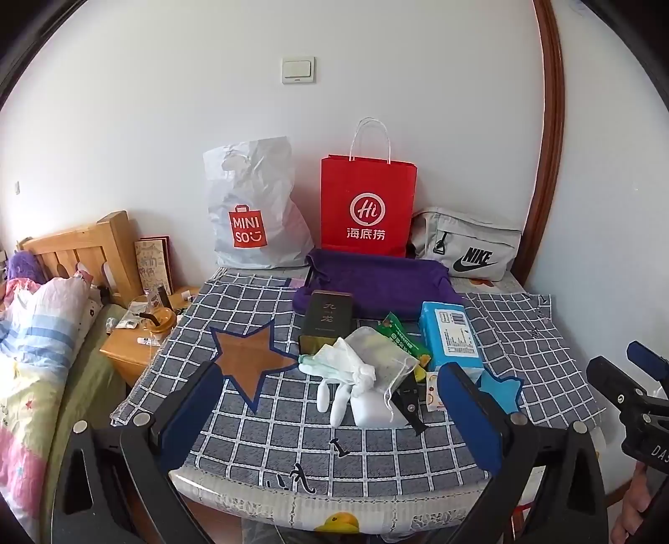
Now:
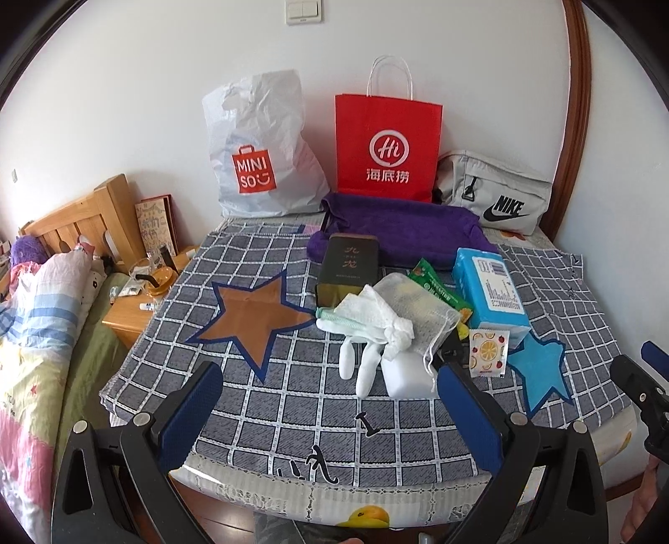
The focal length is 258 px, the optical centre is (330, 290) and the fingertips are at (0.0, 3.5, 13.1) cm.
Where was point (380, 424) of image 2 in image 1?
[350, 448]
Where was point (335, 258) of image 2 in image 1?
[315, 313]
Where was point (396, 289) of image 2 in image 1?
[363, 341]
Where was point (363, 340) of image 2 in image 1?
[337, 382]
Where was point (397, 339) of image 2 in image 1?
[362, 381]
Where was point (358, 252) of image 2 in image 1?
[335, 308]
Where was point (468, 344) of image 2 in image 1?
[425, 384]
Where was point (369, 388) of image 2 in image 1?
[341, 419]
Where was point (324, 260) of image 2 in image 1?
[306, 314]
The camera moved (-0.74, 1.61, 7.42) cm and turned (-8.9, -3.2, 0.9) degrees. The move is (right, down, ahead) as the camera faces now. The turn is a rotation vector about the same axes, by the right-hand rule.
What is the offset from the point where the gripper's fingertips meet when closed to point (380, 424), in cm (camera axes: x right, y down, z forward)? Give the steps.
Same point in image 1: (350, 448)
Lens distortion: too large to triangulate
Depth by eye ≈ 24.7 cm
Right of the camera ≈ 5.4 cm
Down from the camera ≈ 14.4 cm
From the fingertips = (right, down, depth) − fingertips = (5.4, 14.4, 24.7) − (0.0, 3.5, 13.1) = (5.4, 10.9, 11.6) cm
Is that point where the fingertips would close? no
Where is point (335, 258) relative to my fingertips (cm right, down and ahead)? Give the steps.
Same point in image 1: (315, 313)
Lens distortion: small
Without the rotation = (315, 313) rotated by (8.9, 3.2, -0.9) degrees = (330, 273)
Shift in y = 273 − 258 = 15 px
Pixels from centre = 273 − 290 = -17 px
Depth = (focal length × move down − pixels from centre × move ahead) ÷ shift = (258 × 1.61 − (-17) × 7.42) ÷ 15 = (415.38 − (-126.14)) ÷ 15 = 541.52 ÷ 15 = 36.1 cm
Right of the camera = (x − centre x) × depth ÷ focal length = (335 − 330) × 36.1 ÷ 258 = 0.7 cm
Down from the camera = (y − centre y) × depth ÷ focal length = (258 − 290) × 36.1 ÷ 258 = -4.5 cm
From the fingertips = (right, down, depth) − fingertips = (0.7, -4.5, 36.1) − (0.0, 3.5, 13.1) = (0.7, -8.0, 23.0) cm
Is that point where the fingertips would close? no
